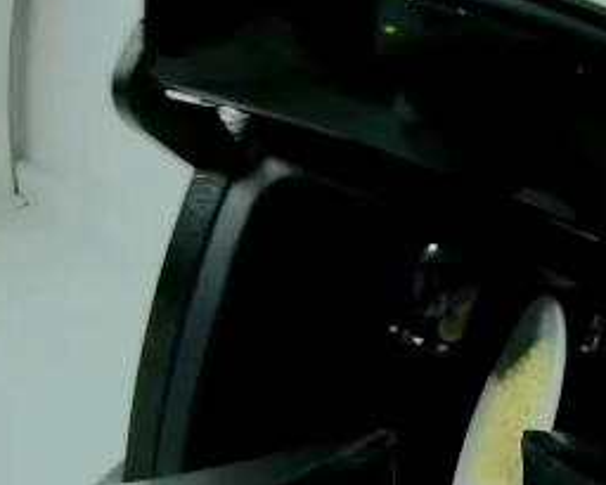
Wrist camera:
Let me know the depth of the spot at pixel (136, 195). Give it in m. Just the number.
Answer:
0.822
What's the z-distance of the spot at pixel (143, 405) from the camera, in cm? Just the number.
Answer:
16.2
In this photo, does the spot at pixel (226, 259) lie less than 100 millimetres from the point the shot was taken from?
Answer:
No.
